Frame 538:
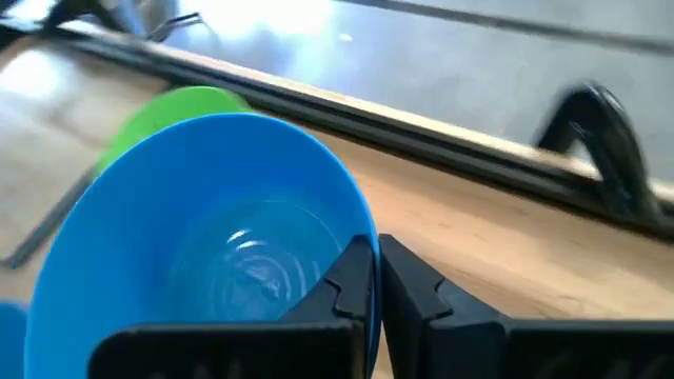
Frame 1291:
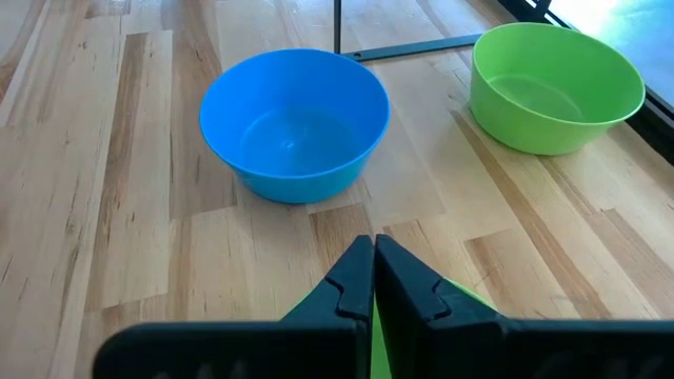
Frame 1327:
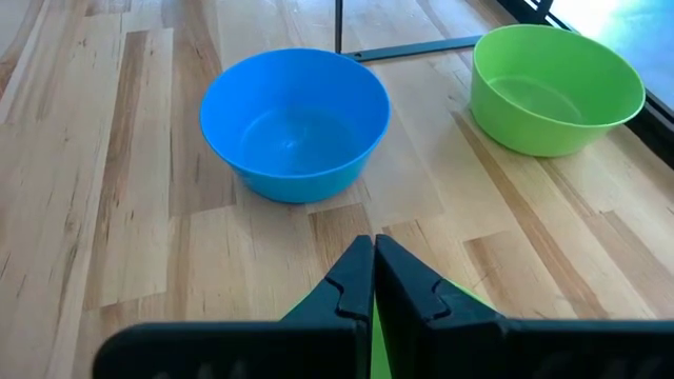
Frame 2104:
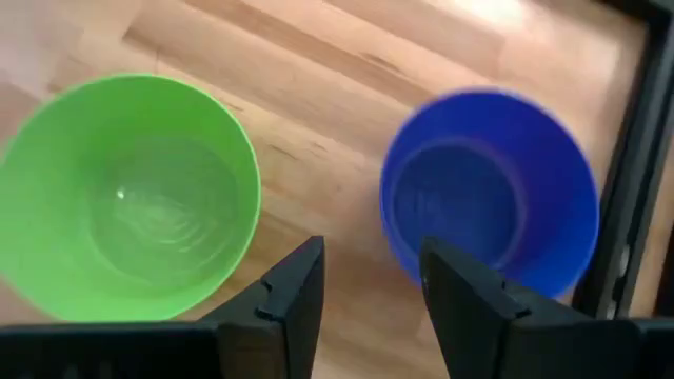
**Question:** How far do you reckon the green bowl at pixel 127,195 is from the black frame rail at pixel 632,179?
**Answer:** ~33.0 centimeters

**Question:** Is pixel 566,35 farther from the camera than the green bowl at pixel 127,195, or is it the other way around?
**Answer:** Pixel 566,35.

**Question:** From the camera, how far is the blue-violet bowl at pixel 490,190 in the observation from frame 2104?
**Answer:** Roughly 22.0 centimeters from the viewpoint.

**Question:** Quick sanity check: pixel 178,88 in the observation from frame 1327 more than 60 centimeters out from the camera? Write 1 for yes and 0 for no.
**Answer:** 0

